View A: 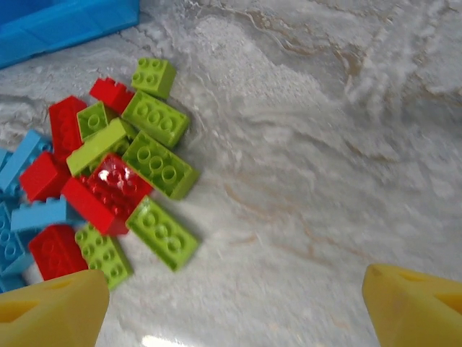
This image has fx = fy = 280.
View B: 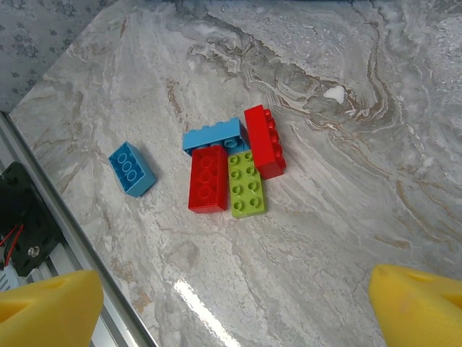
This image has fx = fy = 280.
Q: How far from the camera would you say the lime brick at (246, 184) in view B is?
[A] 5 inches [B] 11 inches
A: B
